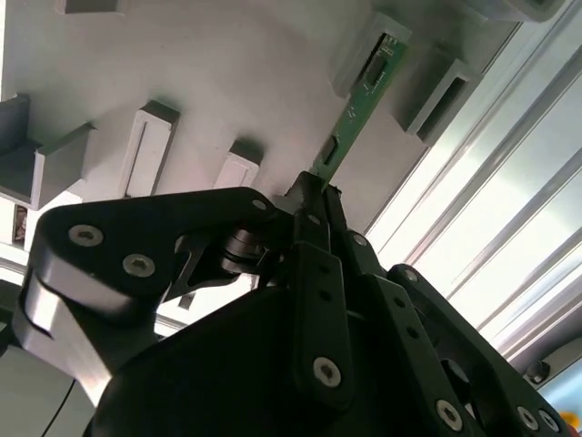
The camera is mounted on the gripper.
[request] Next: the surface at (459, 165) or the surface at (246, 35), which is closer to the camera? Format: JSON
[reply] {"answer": "surface at (246, 35)"}
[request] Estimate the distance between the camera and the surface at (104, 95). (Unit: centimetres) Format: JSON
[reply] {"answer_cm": 17.9}
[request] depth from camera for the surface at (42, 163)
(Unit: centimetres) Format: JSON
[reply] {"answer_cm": 15.8}
